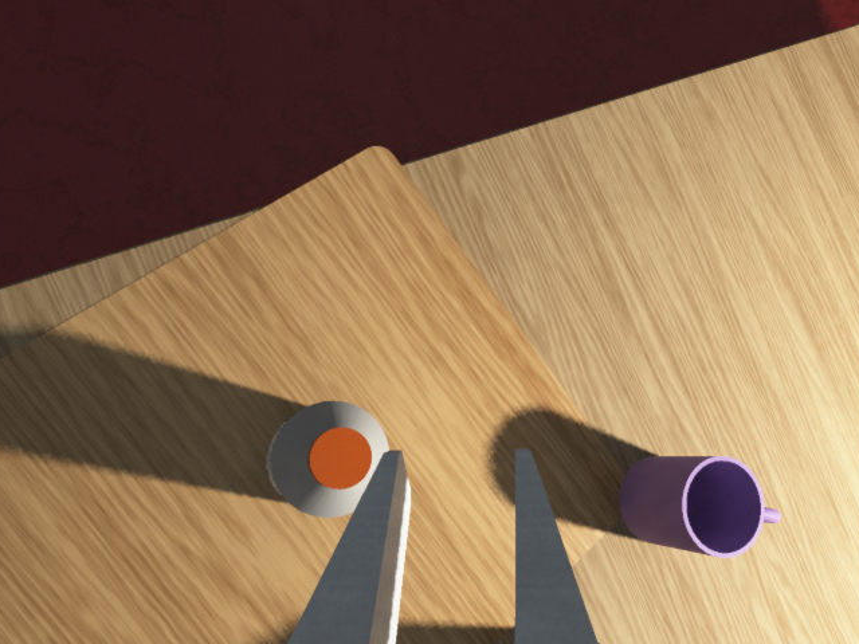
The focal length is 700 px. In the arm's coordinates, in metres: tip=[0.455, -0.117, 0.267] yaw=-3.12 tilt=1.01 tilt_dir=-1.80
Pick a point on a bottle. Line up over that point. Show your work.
Bottle: at (325, 458)
Going straight down, the gripper lands at: (313, 463)
Error right in the image ≈ 0.005 m
Error up in the image ≈ 0.003 m
Image right, in the arm's axes = (cos(yaw), sin(yaw)) = (cos(-3.12), sin(-3.12)) = (-1.000, -0.022)
Image up, in the arm's axes = (-sin(yaw), cos(yaw)) = (0.022, -1.000)
Move = error right · image right + error up · image up = 0.005 · (-1.000, -0.022) + 0.003 · (0.022, -1.000) = (-0.005, -0.003) m
New position = tip + move = (0.455, -0.117) + (-0.005, -0.003) = (0.450, -0.120) m
Length of the move = √((-0.005)² + (-0.003)²) = 0.006 m
Lined up to begin with (within 0.02 m)? 0.006 < 0.02, so yes
